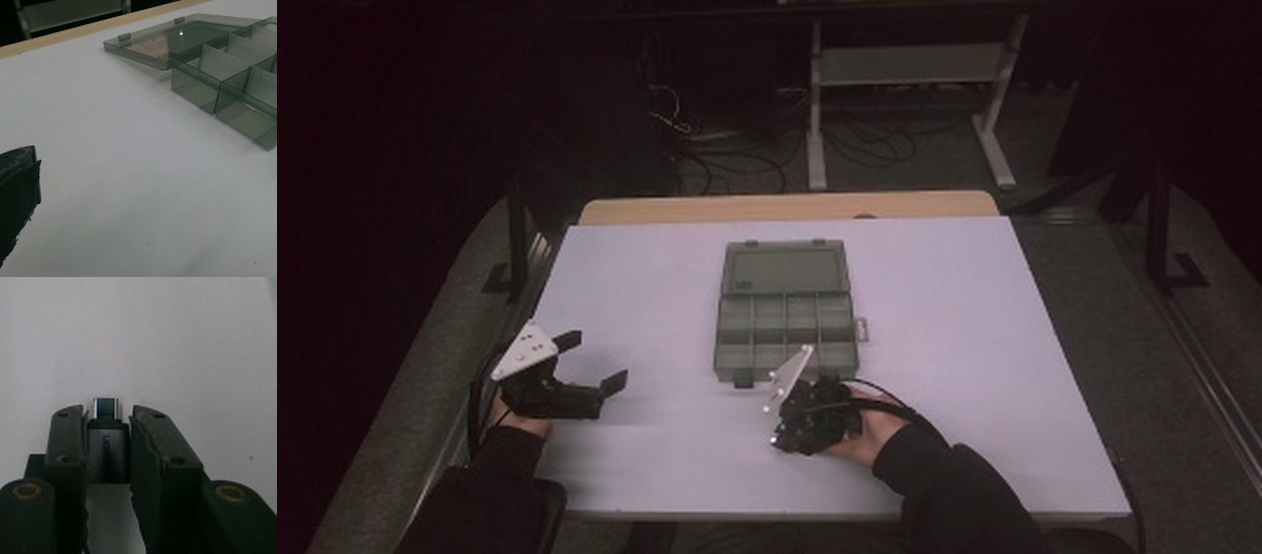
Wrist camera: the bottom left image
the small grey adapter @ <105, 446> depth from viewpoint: 0.089 metres
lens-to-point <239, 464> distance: 0.120 metres
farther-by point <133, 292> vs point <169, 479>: 0.055 metres
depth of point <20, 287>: 0.121 metres
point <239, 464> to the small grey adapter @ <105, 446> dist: 0.050 metres
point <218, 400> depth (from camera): 0.123 metres
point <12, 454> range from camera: 0.109 metres
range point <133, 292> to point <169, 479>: 0.079 metres
